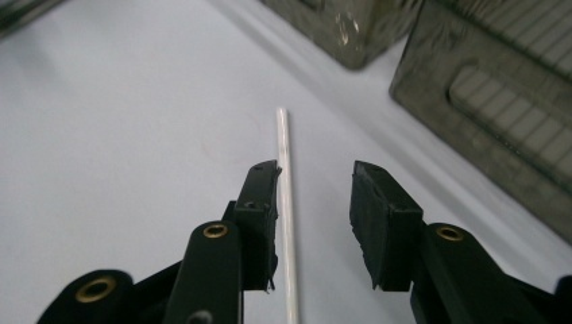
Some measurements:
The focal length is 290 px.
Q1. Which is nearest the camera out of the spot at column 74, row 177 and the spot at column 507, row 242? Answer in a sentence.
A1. Of the spot at column 74, row 177 and the spot at column 507, row 242, the camera is closer to the spot at column 507, row 242.

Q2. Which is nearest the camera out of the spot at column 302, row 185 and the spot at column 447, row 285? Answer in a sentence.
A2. Of the spot at column 302, row 185 and the spot at column 447, row 285, the camera is closer to the spot at column 447, row 285.

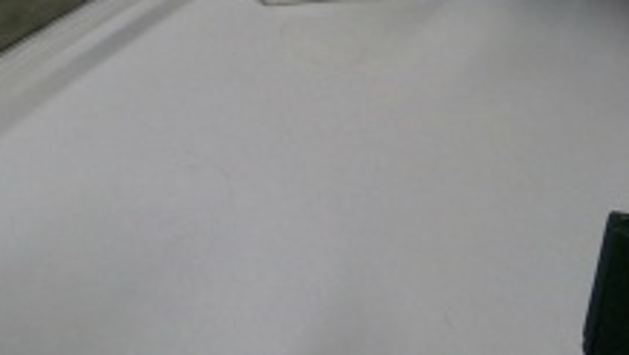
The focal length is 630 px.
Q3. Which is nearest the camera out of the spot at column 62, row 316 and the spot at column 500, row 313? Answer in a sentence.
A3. Of the spot at column 62, row 316 and the spot at column 500, row 313, the camera is closer to the spot at column 62, row 316.

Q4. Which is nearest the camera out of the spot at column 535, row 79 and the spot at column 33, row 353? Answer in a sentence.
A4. Of the spot at column 535, row 79 and the spot at column 33, row 353, the camera is closer to the spot at column 33, row 353.

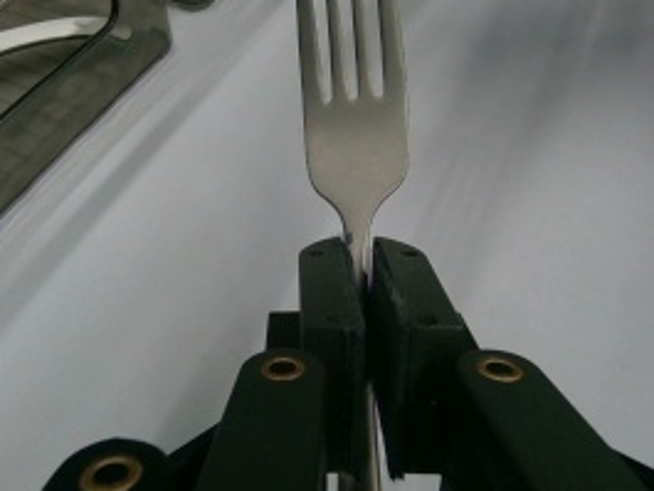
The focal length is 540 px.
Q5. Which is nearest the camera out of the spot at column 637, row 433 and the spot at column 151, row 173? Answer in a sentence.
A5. Of the spot at column 637, row 433 and the spot at column 151, row 173, the camera is closer to the spot at column 637, row 433.

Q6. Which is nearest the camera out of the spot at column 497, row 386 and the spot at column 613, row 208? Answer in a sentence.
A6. Of the spot at column 497, row 386 and the spot at column 613, row 208, the camera is closer to the spot at column 497, row 386.

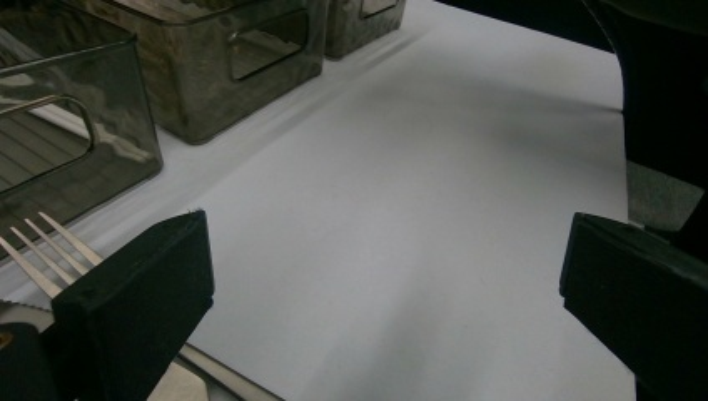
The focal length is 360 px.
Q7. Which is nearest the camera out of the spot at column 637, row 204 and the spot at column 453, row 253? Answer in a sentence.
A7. Of the spot at column 637, row 204 and the spot at column 453, row 253, the camera is closer to the spot at column 453, row 253.

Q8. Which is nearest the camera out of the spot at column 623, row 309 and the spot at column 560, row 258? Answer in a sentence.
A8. Of the spot at column 623, row 309 and the spot at column 560, row 258, the camera is closer to the spot at column 623, row 309.

